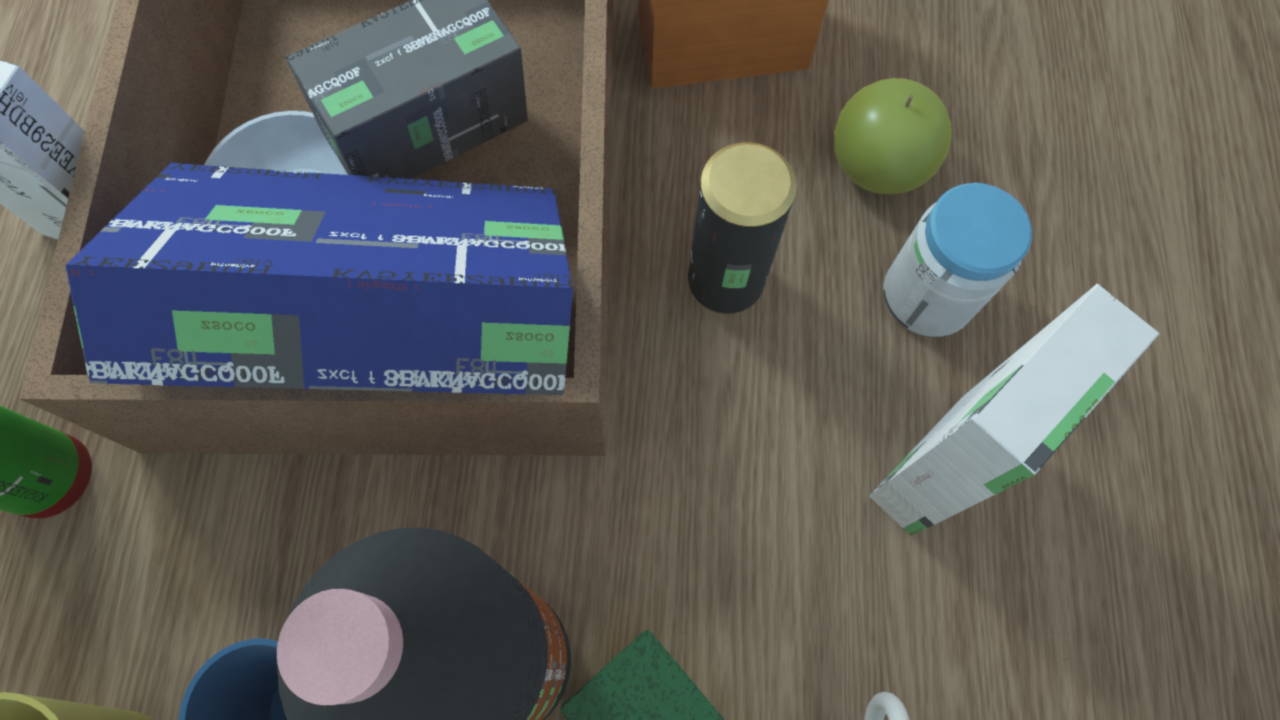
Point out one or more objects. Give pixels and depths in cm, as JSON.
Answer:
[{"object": "jar", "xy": [957, 259], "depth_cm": 51.1}, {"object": "can", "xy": [739, 225], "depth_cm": 48.8}]

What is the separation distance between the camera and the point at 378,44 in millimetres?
541

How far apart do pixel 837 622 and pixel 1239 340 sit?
13.44 inches

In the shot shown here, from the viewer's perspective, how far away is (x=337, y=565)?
12.17 inches

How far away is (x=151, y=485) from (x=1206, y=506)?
672 mm

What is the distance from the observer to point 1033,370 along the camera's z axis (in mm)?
403

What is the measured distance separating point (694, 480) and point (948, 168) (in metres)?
0.298

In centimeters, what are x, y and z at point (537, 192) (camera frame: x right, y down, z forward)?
(-6.4, -10.4, 55.4)

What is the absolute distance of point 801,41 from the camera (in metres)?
0.643

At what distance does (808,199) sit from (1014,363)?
0.771 ft

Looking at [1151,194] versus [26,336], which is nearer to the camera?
[26,336]

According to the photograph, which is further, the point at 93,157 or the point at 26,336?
the point at 26,336

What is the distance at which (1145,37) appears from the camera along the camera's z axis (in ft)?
2.262

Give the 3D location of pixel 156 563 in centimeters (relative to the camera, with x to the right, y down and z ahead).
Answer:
(-29.9, 12.6, 55.2)

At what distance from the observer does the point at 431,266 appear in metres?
0.438

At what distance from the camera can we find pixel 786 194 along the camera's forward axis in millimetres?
489

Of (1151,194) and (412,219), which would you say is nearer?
(412,219)

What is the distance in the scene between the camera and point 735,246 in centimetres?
51.1
